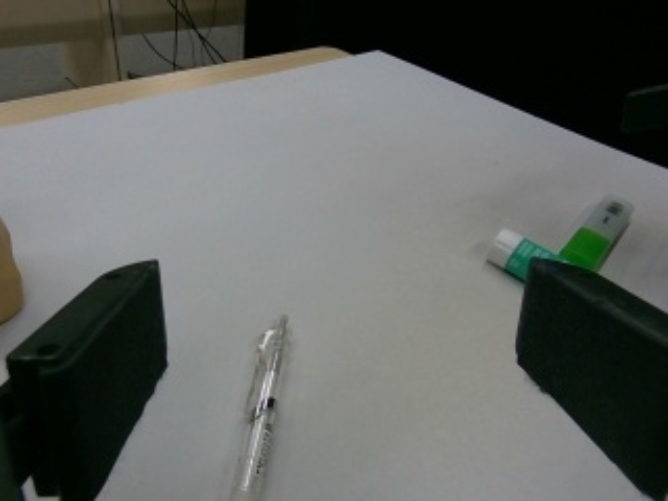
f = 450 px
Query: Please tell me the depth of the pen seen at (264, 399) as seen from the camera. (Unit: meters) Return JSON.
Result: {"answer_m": 0.210}
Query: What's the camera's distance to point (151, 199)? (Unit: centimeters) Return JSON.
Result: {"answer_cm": 32.1}
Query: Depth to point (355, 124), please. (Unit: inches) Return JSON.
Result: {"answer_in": 18.5}
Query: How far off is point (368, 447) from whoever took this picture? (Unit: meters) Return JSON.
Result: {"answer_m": 0.208}
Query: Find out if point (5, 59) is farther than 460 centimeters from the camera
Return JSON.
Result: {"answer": false}
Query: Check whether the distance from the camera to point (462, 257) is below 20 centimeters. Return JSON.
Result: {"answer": false}
